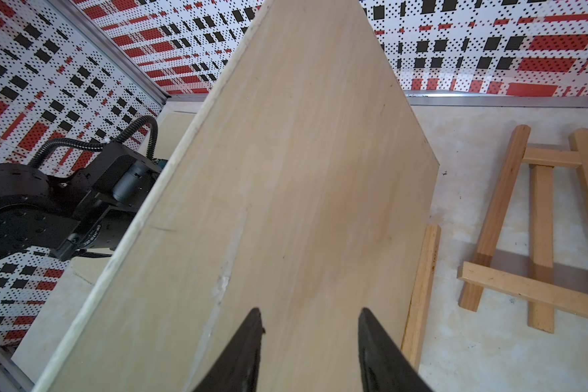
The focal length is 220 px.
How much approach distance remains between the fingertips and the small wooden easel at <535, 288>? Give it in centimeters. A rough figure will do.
12 cm
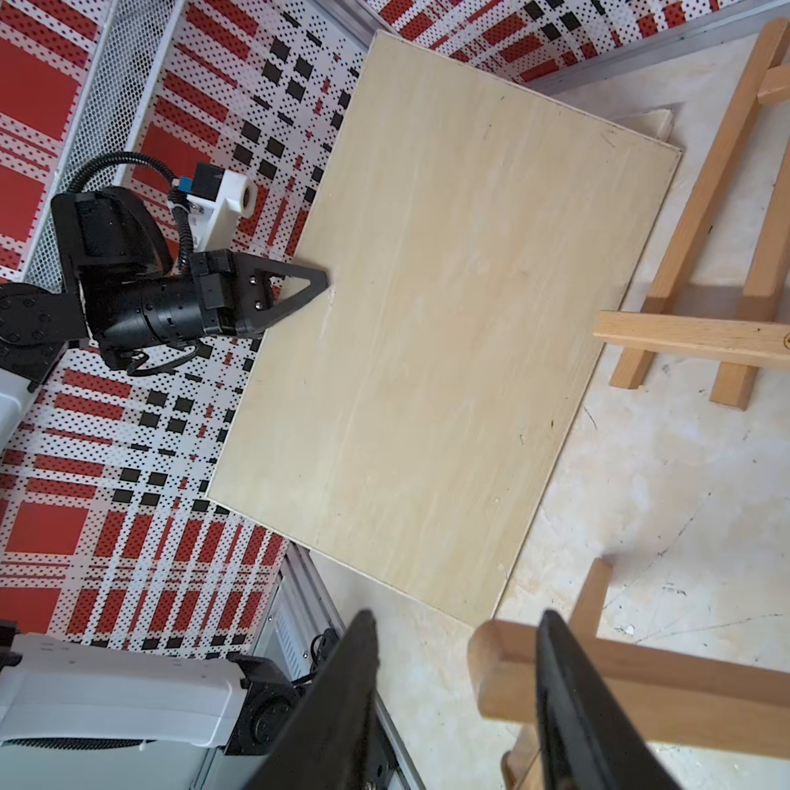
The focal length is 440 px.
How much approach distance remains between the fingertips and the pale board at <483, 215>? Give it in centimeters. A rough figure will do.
37 cm
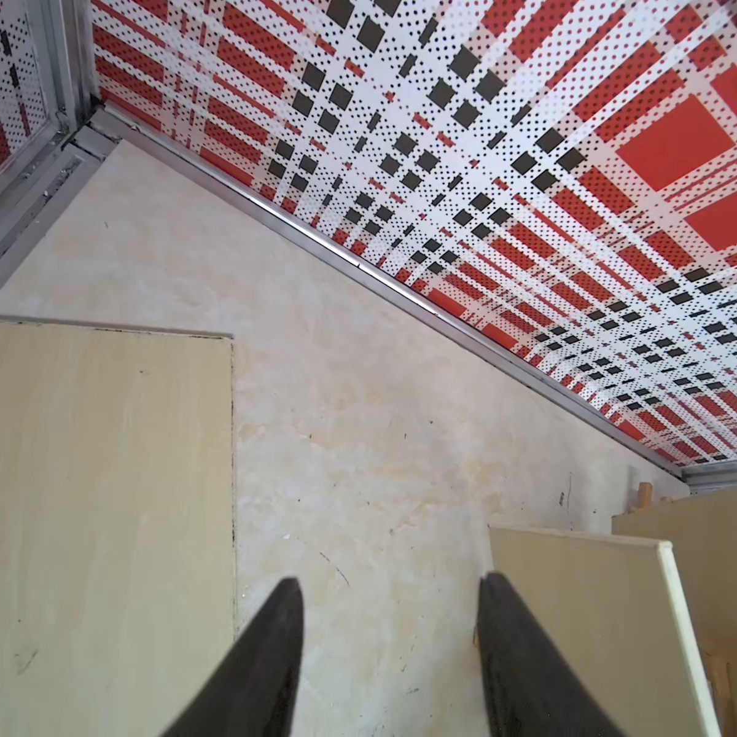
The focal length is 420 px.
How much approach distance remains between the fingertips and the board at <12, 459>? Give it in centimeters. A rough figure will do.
21 cm
